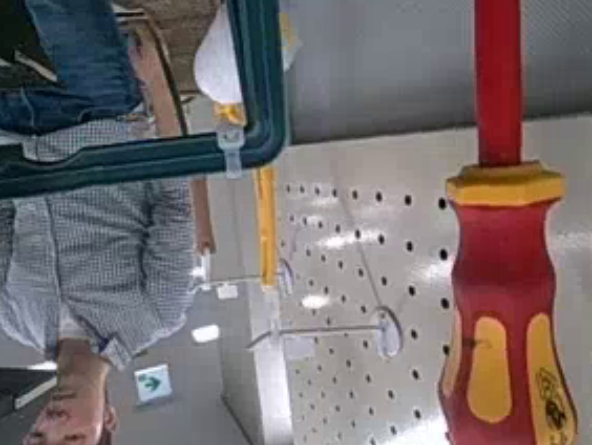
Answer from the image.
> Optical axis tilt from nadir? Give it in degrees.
66°
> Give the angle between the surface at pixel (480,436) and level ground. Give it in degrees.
20°
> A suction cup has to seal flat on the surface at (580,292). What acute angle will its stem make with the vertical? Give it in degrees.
0°
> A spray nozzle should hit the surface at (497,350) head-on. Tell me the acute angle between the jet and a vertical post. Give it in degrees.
39°
